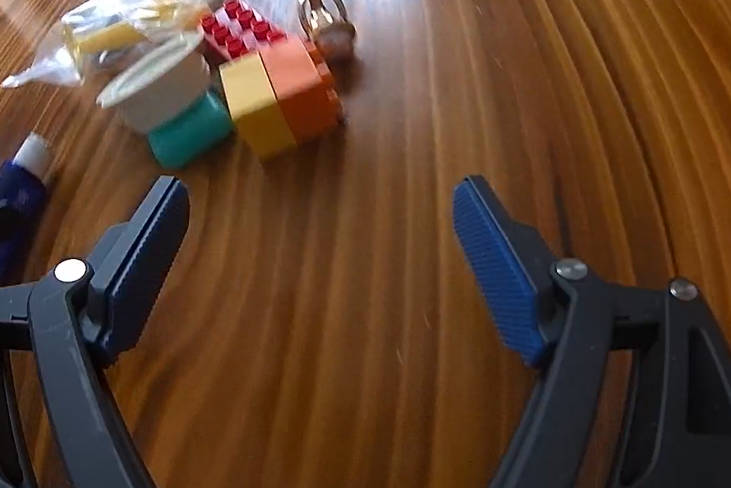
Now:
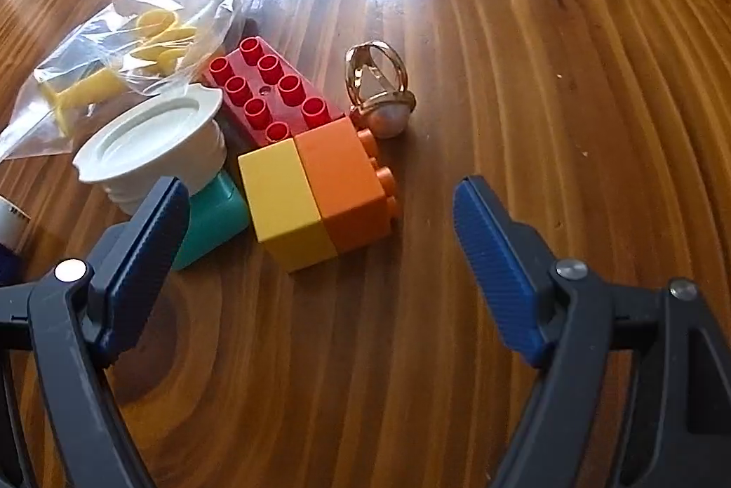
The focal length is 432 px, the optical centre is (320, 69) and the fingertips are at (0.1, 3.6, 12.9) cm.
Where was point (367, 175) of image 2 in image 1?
[311, 70]
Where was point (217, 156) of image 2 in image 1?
[204, 77]
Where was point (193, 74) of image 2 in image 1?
[186, 24]
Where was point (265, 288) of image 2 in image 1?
[241, 178]
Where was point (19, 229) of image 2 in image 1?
[46, 162]
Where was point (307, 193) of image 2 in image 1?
[267, 86]
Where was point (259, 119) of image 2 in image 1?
[236, 51]
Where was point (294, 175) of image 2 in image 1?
[259, 76]
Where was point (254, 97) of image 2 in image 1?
[234, 38]
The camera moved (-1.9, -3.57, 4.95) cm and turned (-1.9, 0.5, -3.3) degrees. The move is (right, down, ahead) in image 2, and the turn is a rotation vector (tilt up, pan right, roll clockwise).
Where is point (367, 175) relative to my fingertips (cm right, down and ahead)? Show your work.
In image 1: (311, 70)
Lens distortion: small
Corrected for the turn = (311, 70) rotated by (1.9, -0.5, 3.3) degrees = (308, 55)
Disparity in y = 55 - 175 = -120 px
Pixels from centre = 55 - 69 = -14 px
Depth = (focal length * move down - pixels from centre * move ahead) / disparity = (432 * (-3.57) - (-14) * 4.95) / (-120) = (-1542.24 - (-69.3)) / (-120) = -1472.94 / (-120) = 12.3 cm
Right of the camera = (x - centre x) * depth / focal length = (367 - 320) * 12.3 / 432 = 1.3 cm
Down from the camera = (y - centre y) * depth / focal length = (175 - 69) * 12.3 / 432 = 3.0 cm
Offset = (right, down, depth) - fingertips = (1.3, 3.0, 12.3) - (0.1, 3.6, 12.9) = (1.2, -0.6, -0.6) cm
Would the fingertips close on that exact spot? yes
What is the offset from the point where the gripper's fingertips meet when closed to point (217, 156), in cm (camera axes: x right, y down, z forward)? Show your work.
In image 1: (204, 77)
Lens distortion: small
Corrected for the turn = (204, 77) rotated by (1.9, -0.5, 3.3) degrees = (200, 56)
Disparity in y = 56 - 156 = -100 px
Pixels from centre = 56 - 69 = -13 px
Depth = (focal length * move down - pixels from centre * move ahead) / disparity = (432 * (-3.57) - (-13) * 4.95) / (-100) = (-1542.24 - (-64.35)) / (-100) = -1477.89 / (-100) = 14.8 cm
Right of the camera = (x - centre x) * depth / focal length = (217 - 320) * 14.8 / 432 = -3.5 cm
Down from the camera = (y - centre y) * depth / focal length = (156 - 69) * 14.8 / 432 = 3.0 cm
Offset = (right, down, depth) - fingertips = (-3.5, 3.0, 14.8) - (0.1, 3.6, 12.9) = (-3.6, -0.6, 1.9) cm
Would the fingertips close on that exact spot? no
